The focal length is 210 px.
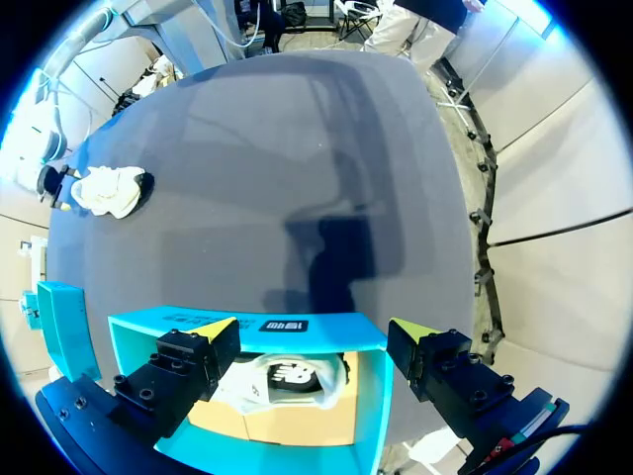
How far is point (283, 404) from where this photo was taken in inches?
7.83

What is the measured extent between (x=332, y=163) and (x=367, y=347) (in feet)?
0.949

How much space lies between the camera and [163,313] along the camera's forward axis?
25.5 cm

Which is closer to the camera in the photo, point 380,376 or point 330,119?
point 380,376

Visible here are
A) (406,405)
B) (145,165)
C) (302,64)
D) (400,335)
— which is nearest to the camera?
(400,335)

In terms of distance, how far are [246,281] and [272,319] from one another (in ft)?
0.255

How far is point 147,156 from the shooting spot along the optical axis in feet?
1.172

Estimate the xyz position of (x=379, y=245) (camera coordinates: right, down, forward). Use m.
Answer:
(0.103, 0.006, 0.323)

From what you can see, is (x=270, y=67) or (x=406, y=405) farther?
(x=270, y=67)

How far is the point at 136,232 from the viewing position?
0.332m

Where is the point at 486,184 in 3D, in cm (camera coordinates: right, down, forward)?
(130.0, -43.8, 114.9)

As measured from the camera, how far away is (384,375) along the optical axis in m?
0.168

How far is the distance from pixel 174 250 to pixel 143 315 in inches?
5.46

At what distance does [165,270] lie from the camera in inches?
12.63

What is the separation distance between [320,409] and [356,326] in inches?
7.91

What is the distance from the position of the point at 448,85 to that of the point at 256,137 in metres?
2.117

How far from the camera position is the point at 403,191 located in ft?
1.098

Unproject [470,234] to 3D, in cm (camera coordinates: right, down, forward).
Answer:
(30.1, -1.6, 32.4)

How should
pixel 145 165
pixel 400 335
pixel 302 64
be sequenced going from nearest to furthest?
pixel 400 335 → pixel 145 165 → pixel 302 64

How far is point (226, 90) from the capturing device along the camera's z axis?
37.6cm

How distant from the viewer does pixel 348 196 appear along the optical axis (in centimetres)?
33.4

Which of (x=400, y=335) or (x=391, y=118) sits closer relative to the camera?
(x=400, y=335)

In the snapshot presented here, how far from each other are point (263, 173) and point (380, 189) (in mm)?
202
